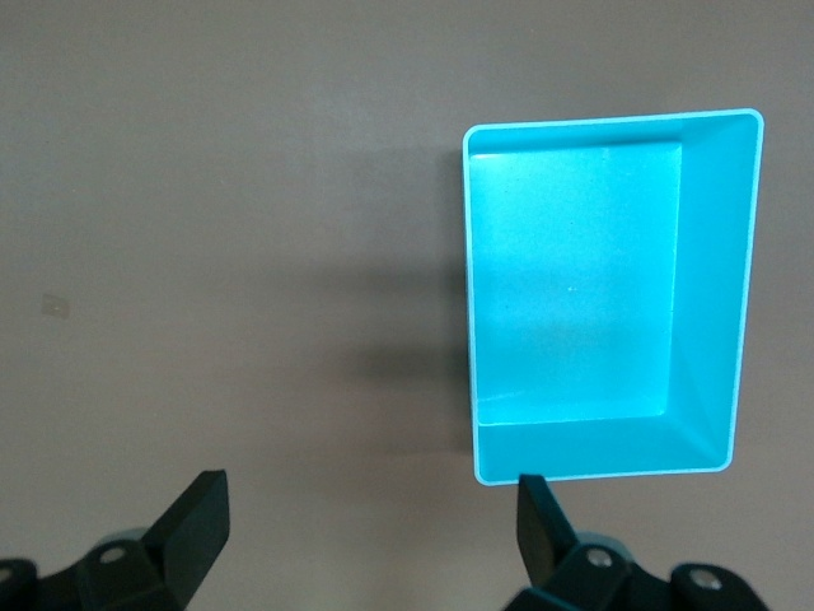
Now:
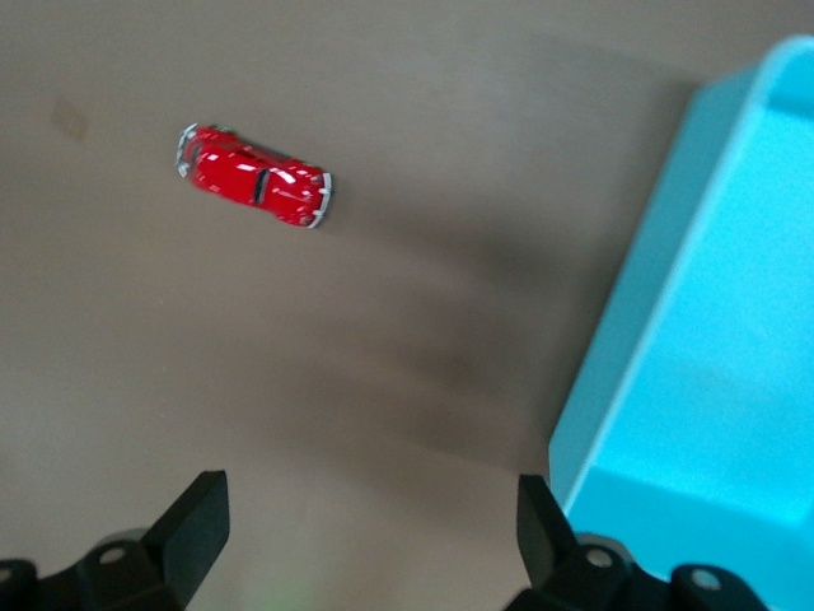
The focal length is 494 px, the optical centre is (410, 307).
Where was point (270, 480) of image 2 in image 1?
[280, 526]
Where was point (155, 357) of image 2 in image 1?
[163, 458]
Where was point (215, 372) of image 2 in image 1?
[212, 454]
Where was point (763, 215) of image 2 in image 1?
[539, 214]
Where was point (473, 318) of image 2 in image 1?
[382, 347]
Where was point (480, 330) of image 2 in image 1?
[389, 354]
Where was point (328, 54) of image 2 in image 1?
[221, 206]
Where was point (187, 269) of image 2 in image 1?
[168, 383]
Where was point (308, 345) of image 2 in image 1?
[273, 408]
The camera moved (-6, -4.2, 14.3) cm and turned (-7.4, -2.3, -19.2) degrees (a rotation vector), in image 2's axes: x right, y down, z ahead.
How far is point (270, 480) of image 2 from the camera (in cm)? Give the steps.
Same point in image 1: (280, 526)
Lens distortion: small
Corrected for the turn = (280, 526) rotated by (7.4, 2.3, 19.2) degrees = (255, 405)
Disparity in y = 405 - 480 = -75 px
Pixels from centre = 405 - 307 = 98 px
Depth = (focal length * move down - pixels from centre * move ahead) / disparity = (494 * (-4.2) - 98 * 14.3) / (-75) = (-2074.8 - 1401.4) / (-75) = -3476.2 / (-75) = 46.3 cm
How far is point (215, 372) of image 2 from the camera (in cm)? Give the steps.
Same point in image 1: (212, 454)
Lens distortion: small
Corrected for the turn = (212, 454) rotated by (7.4, 2.3, 19.2) degrees = (213, 320)
Disparity in y = 320 - 372 = -52 px
Pixels from centre = 320 - 307 = 13 px
Depth = (focal length * move down - pixels from centre * move ahead) / disparity = (494 * (-4.2) - 13 * 14.3) / (-52) = (-2074.8 - 185.9) / (-52) = -2260.7 / (-52) = 43.5 cm
